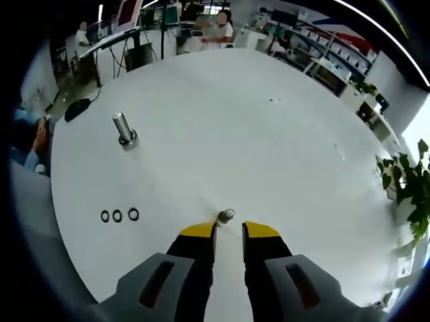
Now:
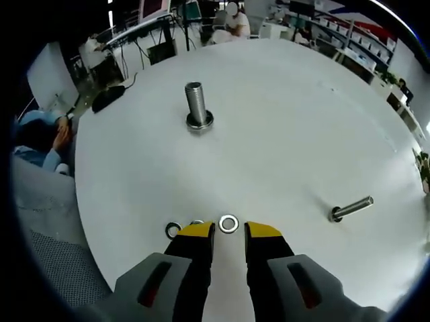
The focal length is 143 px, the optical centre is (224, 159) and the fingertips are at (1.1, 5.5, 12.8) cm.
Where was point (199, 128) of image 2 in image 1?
[127, 145]
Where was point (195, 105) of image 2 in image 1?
[121, 129]
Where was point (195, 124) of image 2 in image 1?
[124, 142]
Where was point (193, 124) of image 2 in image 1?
[124, 142]
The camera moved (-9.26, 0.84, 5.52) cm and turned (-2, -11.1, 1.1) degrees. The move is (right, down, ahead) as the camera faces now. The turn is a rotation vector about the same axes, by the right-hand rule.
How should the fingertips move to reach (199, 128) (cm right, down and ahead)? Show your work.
Match in image 1: (127, 145)
Lens distortion: too large to triangulate
Depth ≈ 17.0 cm
Right of the camera ≈ -3.1 cm
Down from the camera ≈ -3.9 cm
From the fingertips = (right, down, depth) - fingertips = (-3.1, -3.9, 17.0) - (1.1, 5.5, 12.8) = (-4.2, -9.4, 4.2) cm
Between the fingers? no
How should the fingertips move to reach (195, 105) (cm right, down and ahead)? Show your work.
Match in image 1: (121, 129)
Lens distortion: too large to triangulate
Depth ≈ 14.8 cm
Right of the camera ≈ -3.2 cm
Down from the camera ≈ -6.0 cm
From the fingertips = (right, down, depth) - fingertips = (-3.2, -6.0, 14.8) - (1.1, 5.5, 12.8) = (-4.3, -11.5, 2.0) cm
Between the fingers? no
